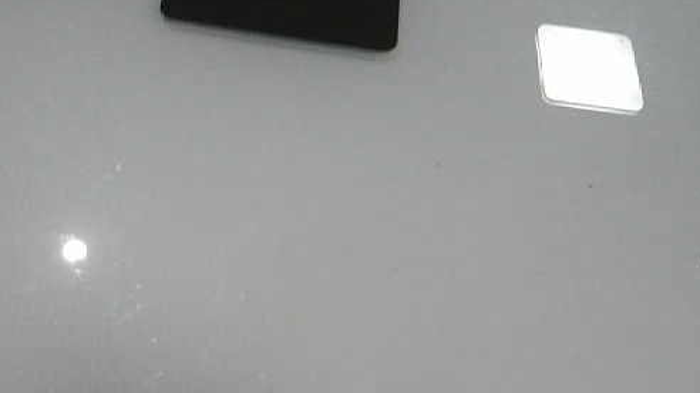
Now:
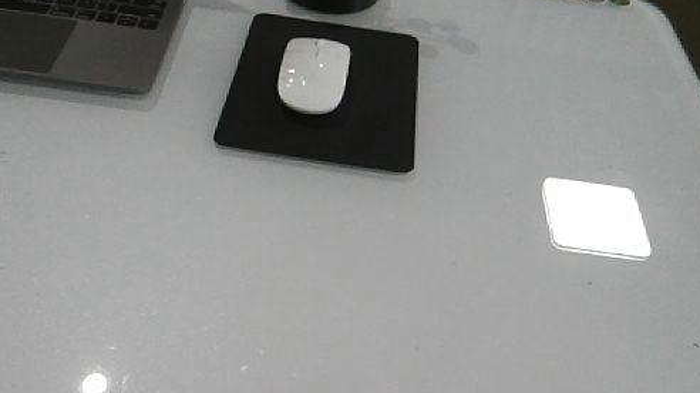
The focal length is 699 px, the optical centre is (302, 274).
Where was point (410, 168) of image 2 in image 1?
[393, 44]
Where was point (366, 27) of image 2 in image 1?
out of view
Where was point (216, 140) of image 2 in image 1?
[164, 11]
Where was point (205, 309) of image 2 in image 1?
[156, 226]
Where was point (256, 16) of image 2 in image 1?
out of view
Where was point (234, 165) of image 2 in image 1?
[186, 44]
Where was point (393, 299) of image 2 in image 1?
[370, 208]
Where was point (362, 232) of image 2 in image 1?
[336, 127]
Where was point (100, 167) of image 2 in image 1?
[25, 48]
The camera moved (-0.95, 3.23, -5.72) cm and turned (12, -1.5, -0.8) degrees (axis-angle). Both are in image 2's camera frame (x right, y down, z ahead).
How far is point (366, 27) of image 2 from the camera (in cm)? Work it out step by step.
In image 1: out of view, so can't triangulate
Depth ≈ 70.7 cm
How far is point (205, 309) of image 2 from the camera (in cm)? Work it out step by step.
In image 1: (156, 226)
Lens distortion: small
With the camera's turn undone = (156, 226) rotated by (-12, 1.5, 0.8) degrees = (174, 371)
Parallax in y = 371 − 309 = 62 px
Pixels from centre = 371 − 274 = 97 px
Depth = (focal length × move down − pixels from centre × move ahead) ÷ parallax = (699 × 3.23 − 97 × (-5.72)) ÷ 62 = (2257.77 − (-554.84)) ÷ 62 = 2812.61 ÷ 62 = 45.4 cm
